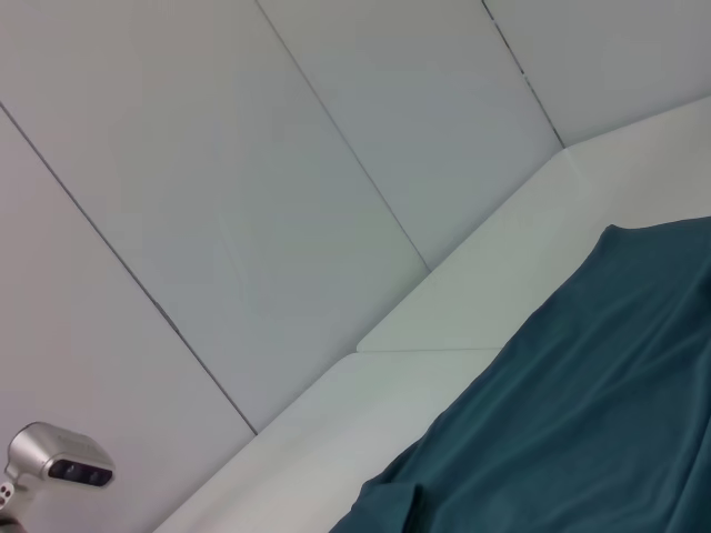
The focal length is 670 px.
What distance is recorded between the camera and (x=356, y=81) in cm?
103.5

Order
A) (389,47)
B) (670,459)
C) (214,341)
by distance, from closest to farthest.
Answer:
(670,459)
(214,341)
(389,47)

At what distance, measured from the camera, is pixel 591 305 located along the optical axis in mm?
656

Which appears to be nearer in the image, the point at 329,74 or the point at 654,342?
the point at 654,342

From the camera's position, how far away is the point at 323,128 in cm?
100.7

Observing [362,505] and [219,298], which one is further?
[219,298]

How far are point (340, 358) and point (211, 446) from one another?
0.726 feet

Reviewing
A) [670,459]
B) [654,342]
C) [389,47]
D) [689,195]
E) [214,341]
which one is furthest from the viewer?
[389,47]

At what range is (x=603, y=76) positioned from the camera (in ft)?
3.569

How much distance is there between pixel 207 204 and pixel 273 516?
0.424 metres

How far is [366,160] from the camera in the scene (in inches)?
41.04

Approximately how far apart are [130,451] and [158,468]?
0.043 m

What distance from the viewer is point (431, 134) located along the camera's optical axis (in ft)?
3.619

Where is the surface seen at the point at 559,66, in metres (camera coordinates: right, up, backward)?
(0.329, 0.339, -1.131)

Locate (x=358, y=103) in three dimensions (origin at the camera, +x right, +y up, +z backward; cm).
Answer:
(-0.6, 25.5, -103.7)

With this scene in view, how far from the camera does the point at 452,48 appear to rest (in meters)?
1.123

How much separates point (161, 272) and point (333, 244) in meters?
0.257

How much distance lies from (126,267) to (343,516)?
45.7 centimetres

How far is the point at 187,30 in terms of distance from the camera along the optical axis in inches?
35.67

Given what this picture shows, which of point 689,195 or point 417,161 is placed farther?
point 417,161

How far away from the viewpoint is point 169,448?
2.877ft

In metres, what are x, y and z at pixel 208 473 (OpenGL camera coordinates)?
(-0.204, -0.271, -0.898)

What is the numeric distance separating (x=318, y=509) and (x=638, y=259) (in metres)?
0.399
